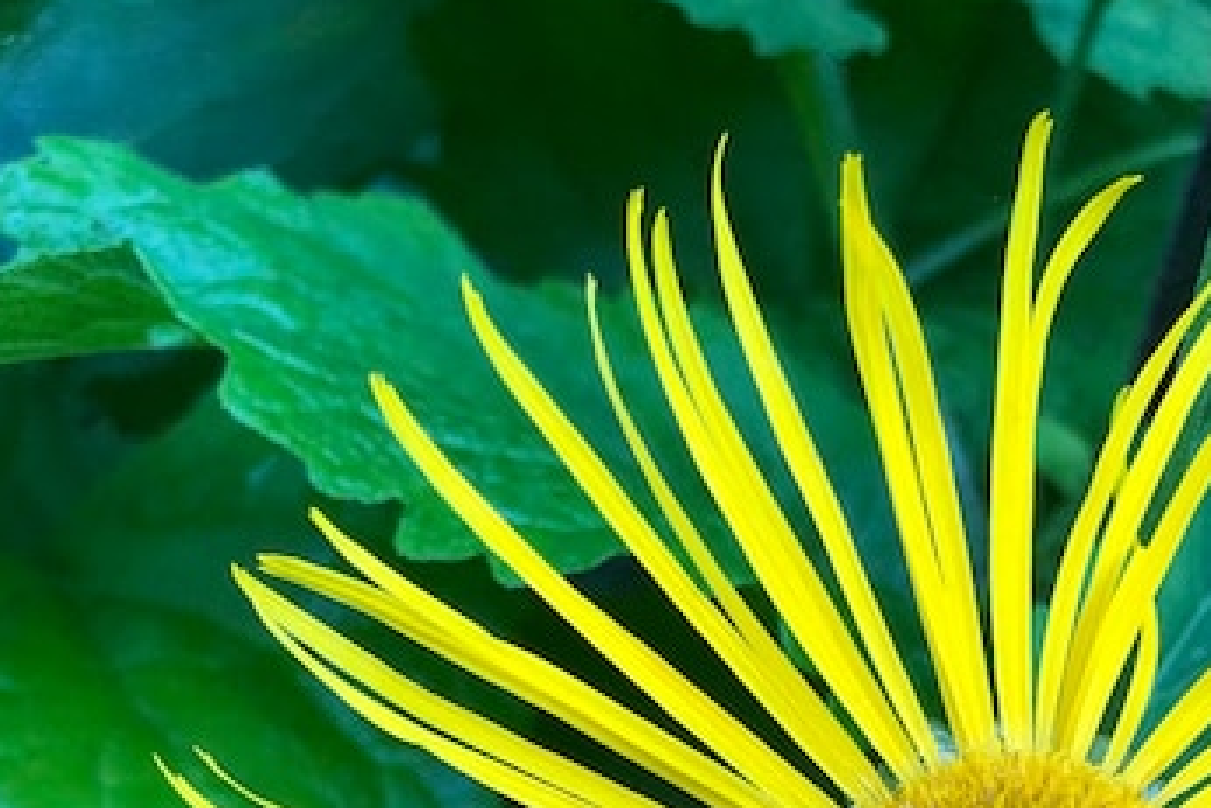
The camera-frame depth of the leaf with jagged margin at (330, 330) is 289 mm.
